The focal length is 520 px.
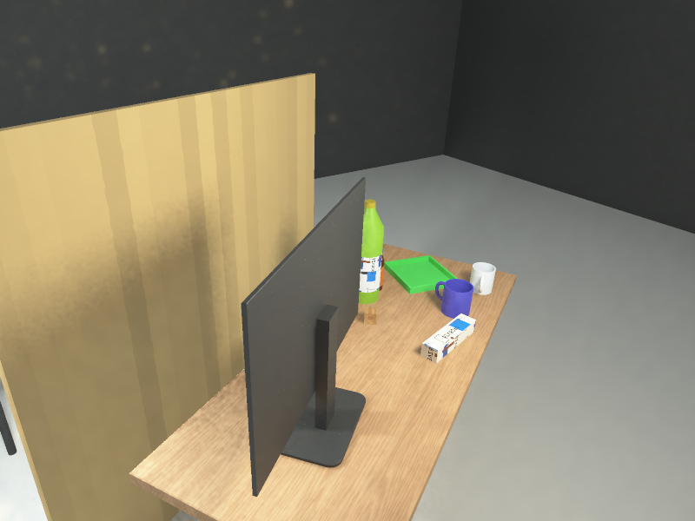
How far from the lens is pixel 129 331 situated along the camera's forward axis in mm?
1300

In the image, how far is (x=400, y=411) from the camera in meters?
1.147

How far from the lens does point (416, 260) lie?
5.910 feet

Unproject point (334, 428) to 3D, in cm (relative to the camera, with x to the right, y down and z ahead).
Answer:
(-2.8, 35.2, 107.9)

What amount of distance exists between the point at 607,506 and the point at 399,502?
122.3 cm

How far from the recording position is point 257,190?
1.664 meters

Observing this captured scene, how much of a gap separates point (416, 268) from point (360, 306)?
0.318m

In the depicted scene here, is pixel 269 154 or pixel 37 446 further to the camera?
pixel 269 154

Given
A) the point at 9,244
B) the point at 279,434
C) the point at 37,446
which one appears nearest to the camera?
the point at 279,434

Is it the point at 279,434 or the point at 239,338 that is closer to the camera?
the point at 279,434

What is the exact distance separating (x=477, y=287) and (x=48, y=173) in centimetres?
119.7

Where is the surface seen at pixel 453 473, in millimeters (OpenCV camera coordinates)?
(382, 773, 1868)

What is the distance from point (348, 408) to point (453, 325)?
0.412 meters

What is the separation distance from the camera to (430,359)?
4.309 ft

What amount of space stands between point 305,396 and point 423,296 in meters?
0.717

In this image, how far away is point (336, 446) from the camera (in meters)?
1.035

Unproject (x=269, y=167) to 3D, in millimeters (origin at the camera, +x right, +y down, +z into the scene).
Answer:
(-256, -307, 1695)

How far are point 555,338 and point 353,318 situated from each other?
5.849ft

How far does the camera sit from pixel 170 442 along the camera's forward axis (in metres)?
1.040

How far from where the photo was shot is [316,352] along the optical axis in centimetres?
99.2

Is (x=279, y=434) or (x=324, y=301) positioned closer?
(x=279, y=434)

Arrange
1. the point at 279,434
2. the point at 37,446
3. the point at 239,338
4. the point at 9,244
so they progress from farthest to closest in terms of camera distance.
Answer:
the point at 239,338 → the point at 37,446 → the point at 9,244 → the point at 279,434

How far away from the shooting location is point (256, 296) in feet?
2.231
